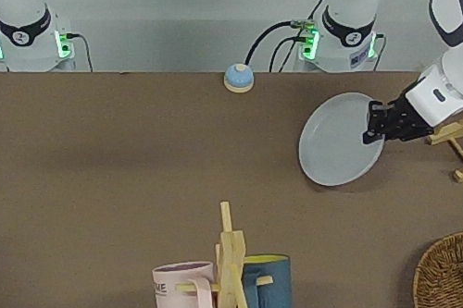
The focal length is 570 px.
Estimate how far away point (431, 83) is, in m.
0.845
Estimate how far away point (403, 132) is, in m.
0.987
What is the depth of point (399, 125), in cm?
95.9
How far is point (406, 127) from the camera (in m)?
0.969
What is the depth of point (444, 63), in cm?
84.3
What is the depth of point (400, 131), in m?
0.984
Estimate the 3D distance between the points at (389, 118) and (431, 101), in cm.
12.6
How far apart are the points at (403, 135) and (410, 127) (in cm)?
4.6
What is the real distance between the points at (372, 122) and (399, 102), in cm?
5.8
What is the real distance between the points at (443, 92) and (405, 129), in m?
0.143
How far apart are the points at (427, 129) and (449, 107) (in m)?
0.152
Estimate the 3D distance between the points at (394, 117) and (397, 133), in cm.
5.1
